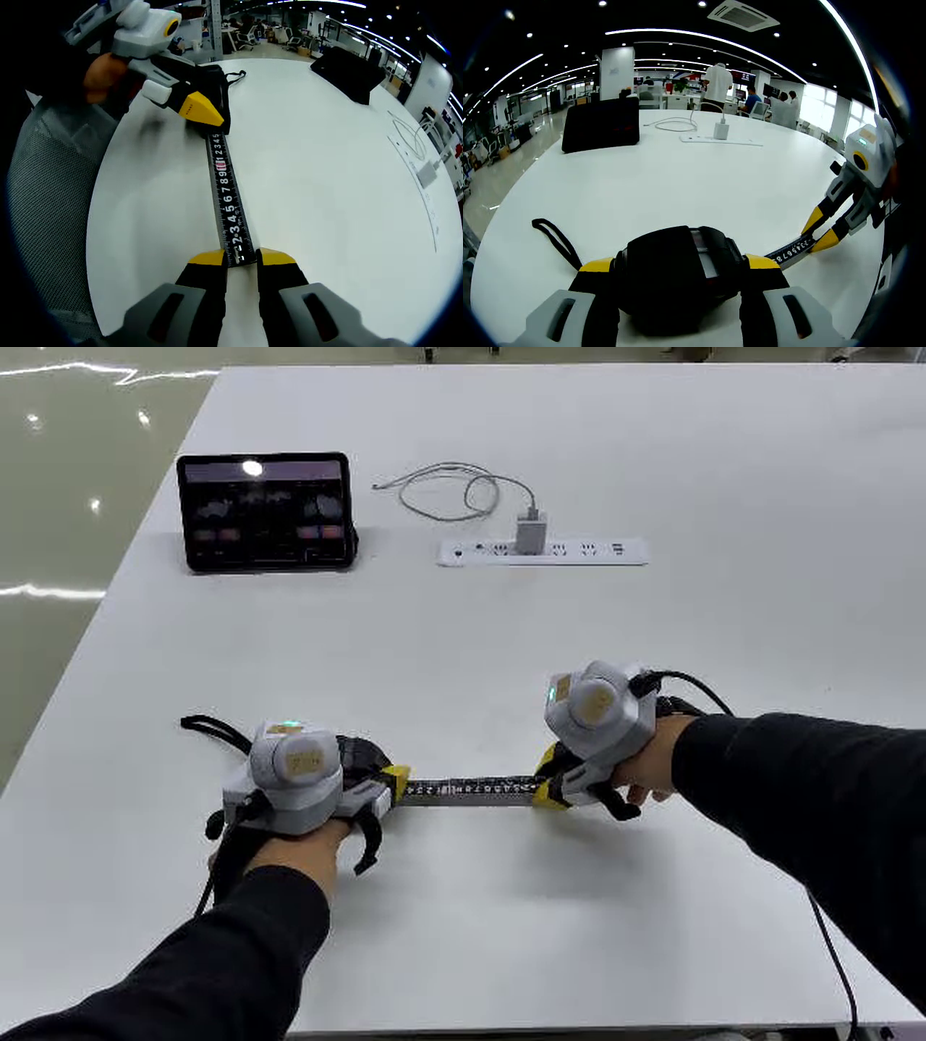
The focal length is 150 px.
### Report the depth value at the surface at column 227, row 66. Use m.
0.374 meters

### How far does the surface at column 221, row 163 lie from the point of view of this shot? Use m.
0.161 meters

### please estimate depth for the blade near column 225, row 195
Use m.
0.140 meters

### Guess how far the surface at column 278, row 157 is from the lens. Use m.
0.178 meters

